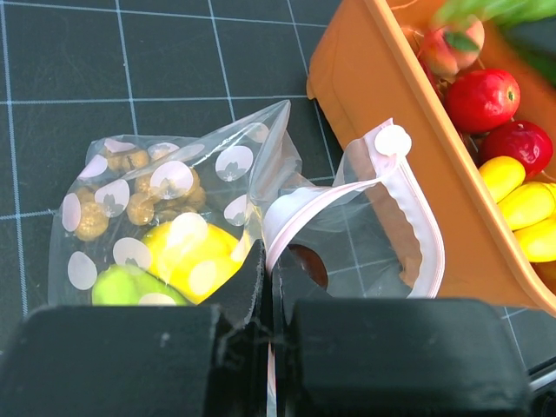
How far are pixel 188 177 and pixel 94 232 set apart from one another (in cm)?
9.3

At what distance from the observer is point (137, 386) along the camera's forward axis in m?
0.030

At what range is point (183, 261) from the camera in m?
0.281

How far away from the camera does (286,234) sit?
123mm

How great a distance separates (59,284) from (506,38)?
0.434m

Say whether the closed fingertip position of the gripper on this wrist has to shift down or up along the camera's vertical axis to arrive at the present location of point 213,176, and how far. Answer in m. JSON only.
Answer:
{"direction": "up", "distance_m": 0.050}

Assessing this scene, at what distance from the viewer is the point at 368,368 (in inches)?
1.20

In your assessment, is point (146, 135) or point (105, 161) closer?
point (105, 161)

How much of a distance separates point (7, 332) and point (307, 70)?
40.7 cm

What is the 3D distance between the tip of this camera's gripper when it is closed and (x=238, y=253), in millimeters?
145

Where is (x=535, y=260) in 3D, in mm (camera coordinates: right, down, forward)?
(227, 44, 298)

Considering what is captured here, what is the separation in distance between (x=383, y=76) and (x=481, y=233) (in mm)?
150

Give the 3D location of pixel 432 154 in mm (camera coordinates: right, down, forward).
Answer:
(124, -45, 274)

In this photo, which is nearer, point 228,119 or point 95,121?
point 95,121

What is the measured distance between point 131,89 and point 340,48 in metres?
0.215

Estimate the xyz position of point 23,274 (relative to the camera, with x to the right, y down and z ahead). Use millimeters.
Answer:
(-211, 53, 279)

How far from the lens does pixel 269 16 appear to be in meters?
0.436

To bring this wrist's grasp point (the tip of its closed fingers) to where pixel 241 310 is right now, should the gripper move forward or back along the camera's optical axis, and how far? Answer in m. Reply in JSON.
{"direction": "back", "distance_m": 0.070}

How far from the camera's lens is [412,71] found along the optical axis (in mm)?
257

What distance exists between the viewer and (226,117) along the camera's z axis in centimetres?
37.8

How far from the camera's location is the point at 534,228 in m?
0.302

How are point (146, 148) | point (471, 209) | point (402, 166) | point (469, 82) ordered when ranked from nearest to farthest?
point (402, 166) < point (471, 209) < point (146, 148) < point (469, 82)

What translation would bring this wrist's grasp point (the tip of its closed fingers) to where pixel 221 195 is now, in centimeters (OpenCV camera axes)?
(-5.0, -3.3, 16.9)

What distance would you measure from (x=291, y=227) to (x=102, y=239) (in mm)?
230

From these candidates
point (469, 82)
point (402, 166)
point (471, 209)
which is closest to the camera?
point (402, 166)

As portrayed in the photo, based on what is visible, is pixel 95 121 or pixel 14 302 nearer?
pixel 14 302

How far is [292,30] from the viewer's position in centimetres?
44.3
